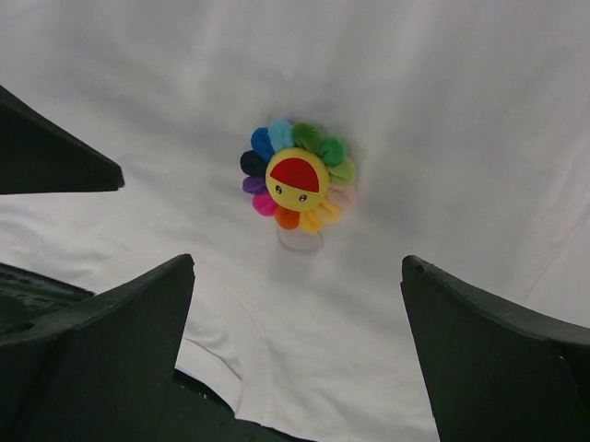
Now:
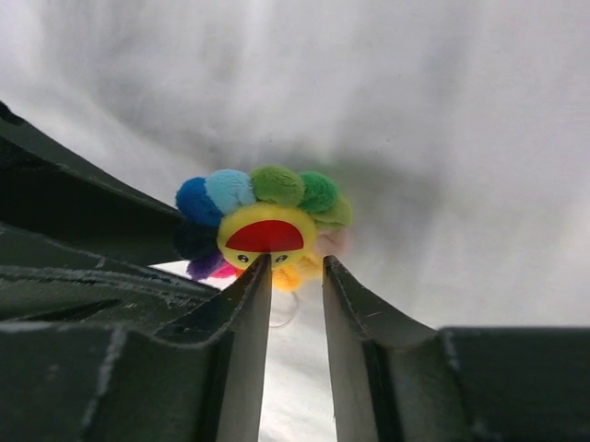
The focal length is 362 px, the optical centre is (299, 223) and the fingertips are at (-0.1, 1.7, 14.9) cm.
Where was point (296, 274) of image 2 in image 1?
[317, 219]
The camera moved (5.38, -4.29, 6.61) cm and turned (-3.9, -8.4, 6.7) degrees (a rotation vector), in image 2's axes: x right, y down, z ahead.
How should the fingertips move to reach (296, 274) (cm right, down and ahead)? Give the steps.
Match in image 1: (317, 219)
Lens distortion: small
Corrected for the turn = (317, 219) rotated by (3.9, 8.4, -6.7) degrees = (369, 189)
Parallax in y = 189 - 274 = -85 px
Pixels from centre = 189 - 223 = -34 px
Depth = (focal length * move down - pixels from centre * move ahead) / parallax = (362 * (-4.29) - (-34) * 6.61) / (-85) = (-1552.98 - (-224.74)) / (-85) = -1328.24 / (-85) = 15.6 cm
Right of the camera = (x - centre x) * depth / focal length = (296 - 299) * 15.6 / 362 = -0.1 cm
Down from the camera = (y - centre y) * depth / focal length = (274 - 223) * 15.6 / 362 = 2.2 cm
Offset = (right, down, depth) - fingertips = (-0.1, 2.2, 15.6) - (-0.1, 1.7, 14.9) = (0.0, 0.5, 0.7) cm
Between the fingers? yes
